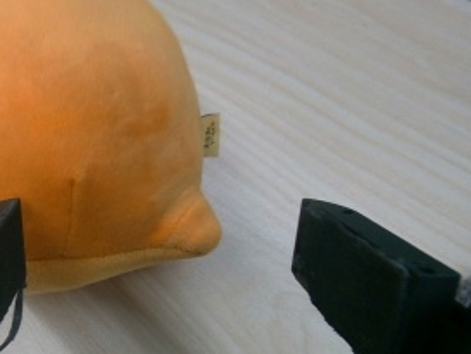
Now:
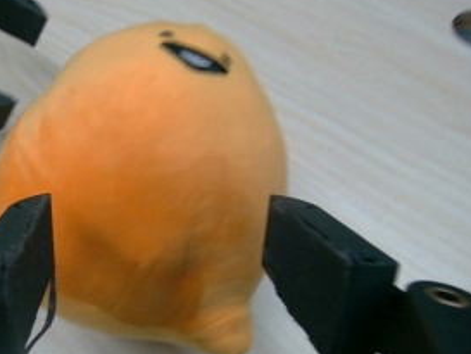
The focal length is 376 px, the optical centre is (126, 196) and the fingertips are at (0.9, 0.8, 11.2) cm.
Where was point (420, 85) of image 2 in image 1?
[402, 40]
